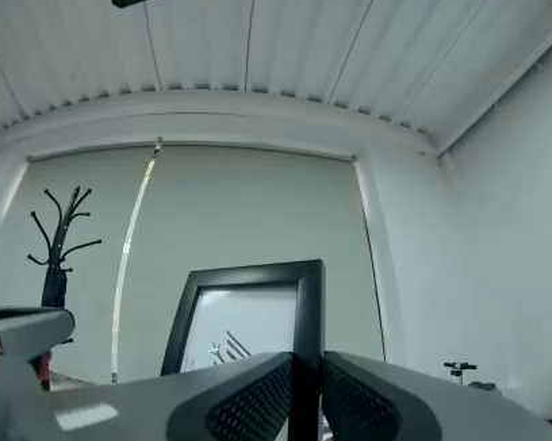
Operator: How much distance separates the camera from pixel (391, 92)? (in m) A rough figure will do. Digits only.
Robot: 1.39
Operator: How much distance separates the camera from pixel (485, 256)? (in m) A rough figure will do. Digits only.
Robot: 1.18
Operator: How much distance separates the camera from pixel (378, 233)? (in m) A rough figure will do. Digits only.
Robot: 1.33
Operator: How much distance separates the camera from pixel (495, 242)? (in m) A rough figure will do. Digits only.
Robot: 1.09
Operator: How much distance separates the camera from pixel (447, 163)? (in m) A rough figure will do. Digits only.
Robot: 1.64
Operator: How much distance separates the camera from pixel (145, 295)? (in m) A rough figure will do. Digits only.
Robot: 1.09
